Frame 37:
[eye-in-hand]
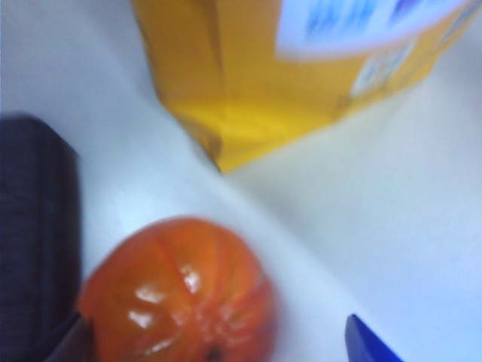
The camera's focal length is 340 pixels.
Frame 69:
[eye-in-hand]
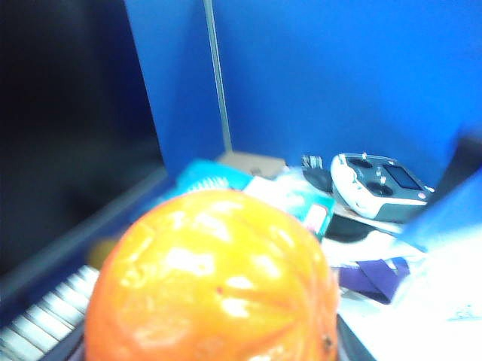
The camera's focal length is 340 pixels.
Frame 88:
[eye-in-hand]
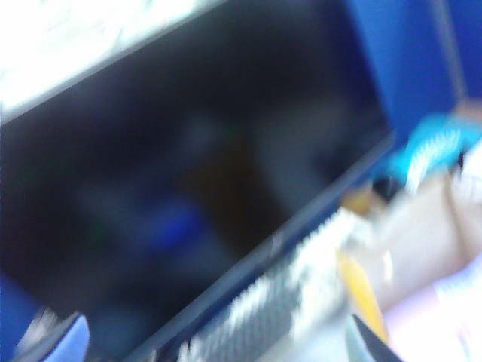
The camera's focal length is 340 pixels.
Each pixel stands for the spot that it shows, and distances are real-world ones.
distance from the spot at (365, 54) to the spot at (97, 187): 44.5 cm.
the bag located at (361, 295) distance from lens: 31.2 cm.
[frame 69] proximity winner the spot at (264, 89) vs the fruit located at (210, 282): The fruit located at (210, 282).
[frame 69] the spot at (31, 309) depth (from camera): 45.9 cm.
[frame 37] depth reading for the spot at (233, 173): 19.6 cm.
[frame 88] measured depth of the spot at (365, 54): 54.8 cm.
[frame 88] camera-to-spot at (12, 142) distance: 35.5 cm.
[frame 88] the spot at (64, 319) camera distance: 43.8 cm.
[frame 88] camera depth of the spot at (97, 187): 41.0 cm.
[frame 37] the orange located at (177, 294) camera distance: 11.0 cm.
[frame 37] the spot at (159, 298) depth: 10.9 cm.
